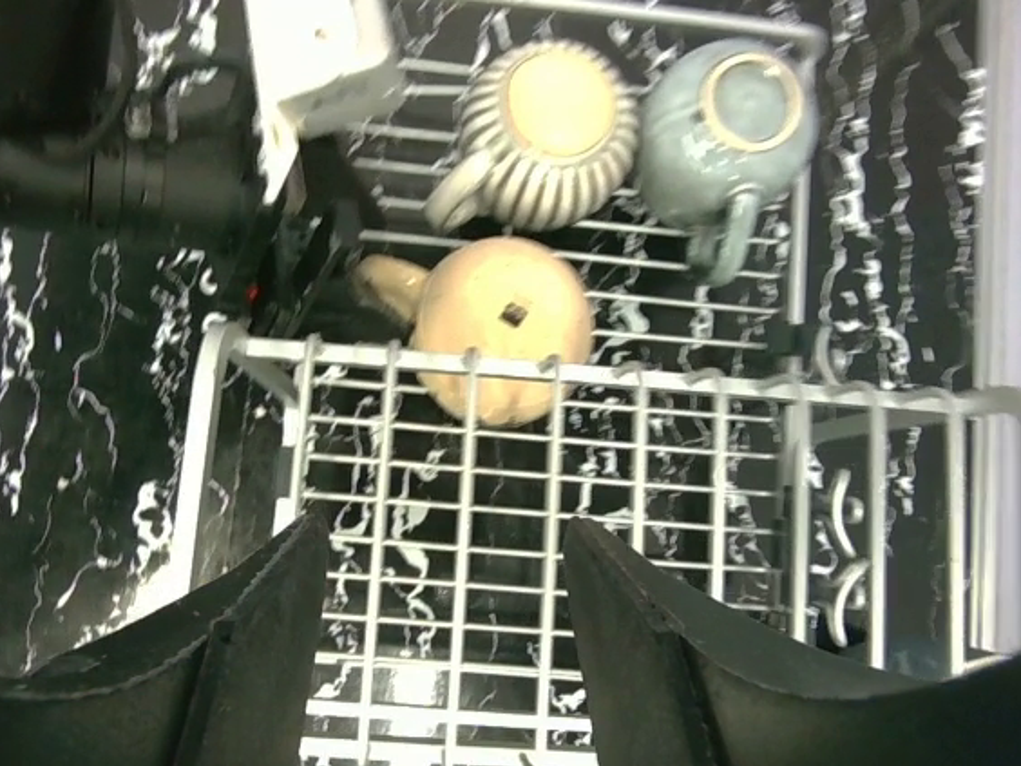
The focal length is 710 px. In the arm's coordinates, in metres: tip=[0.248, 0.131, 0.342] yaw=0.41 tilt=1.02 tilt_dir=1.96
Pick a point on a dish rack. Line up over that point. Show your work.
Dish rack: pixel (415, 679)
Where the gripper would land: (436, 543)
Gap right in the image ~ -0.014 m
Gap up in the image ~ -0.088 m
Image right, in the arm's axes = (cos(yaw), sin(yaw)) = (cos(0.41), sin(0.41)) = (0.917, 0.399)
Image up, in the arm's axes = (-sin(yaw), cos(yaw)) = (-0.399, 0.917)
Move = gap right * image right + gap up * image up = -0.014 * (0.917, 0.399) + (-0.088) * (-0.399, 0.917) = (0.022, -0.086) m
Goal = tip + move = (0.248, 0.131) + (0.022, -0.086) = (0.270, 0.045) m
Distance to move = sqrt(0.022**2 + (-0.086)**2) = 0.089 m
Lined up before the move (within 0.02 m)? 0.089 >= 0.02, so no
